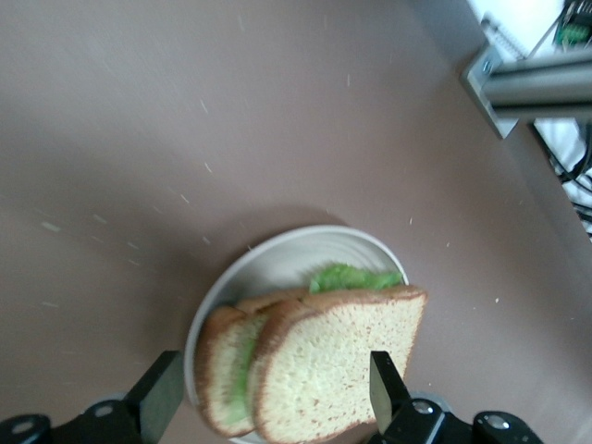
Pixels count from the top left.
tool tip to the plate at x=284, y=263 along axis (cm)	12.2
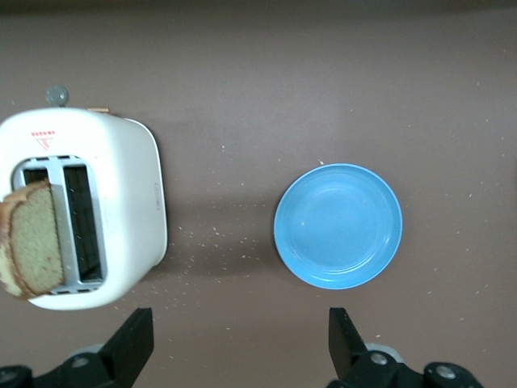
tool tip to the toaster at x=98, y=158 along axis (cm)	16.7
